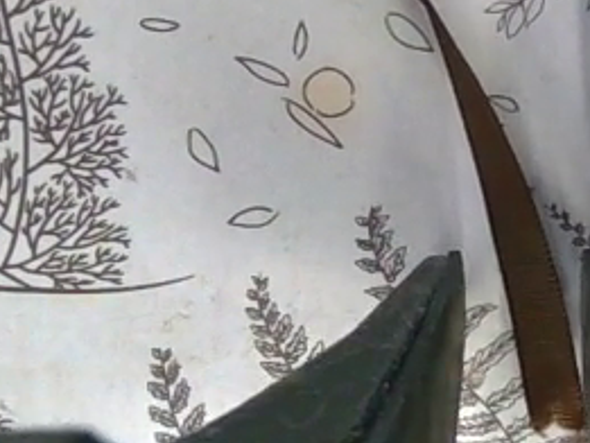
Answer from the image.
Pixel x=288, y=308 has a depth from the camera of 15 centimetres.
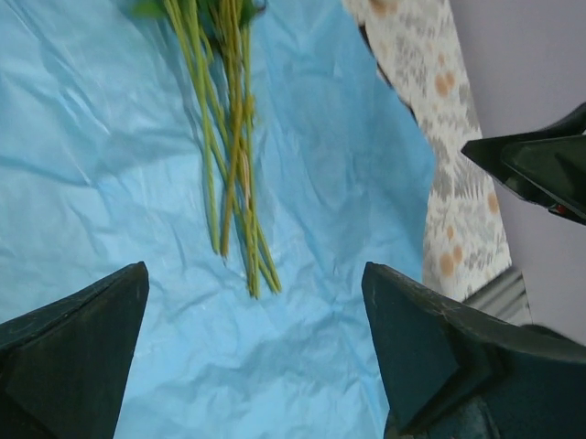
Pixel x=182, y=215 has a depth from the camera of 34 centimetres.
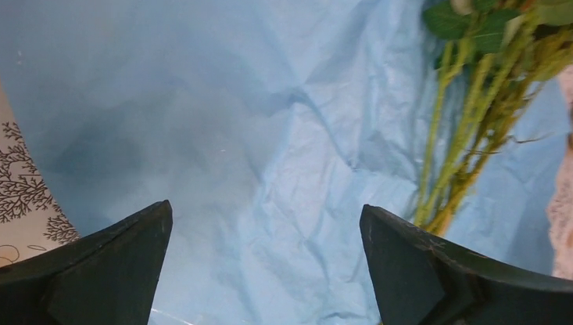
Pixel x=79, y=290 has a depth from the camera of 8 centimetres.
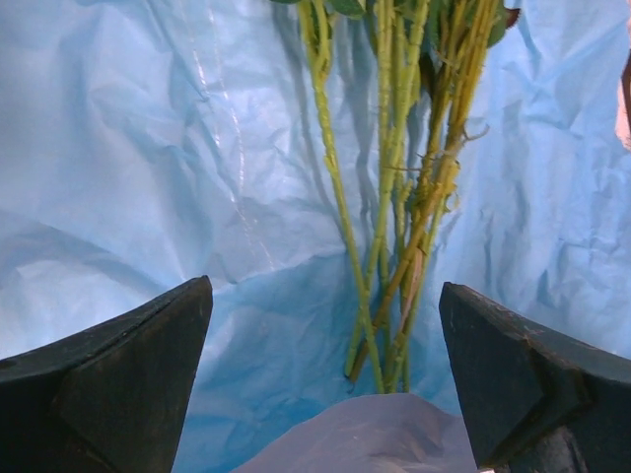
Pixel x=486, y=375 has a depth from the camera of 11 centimetres.
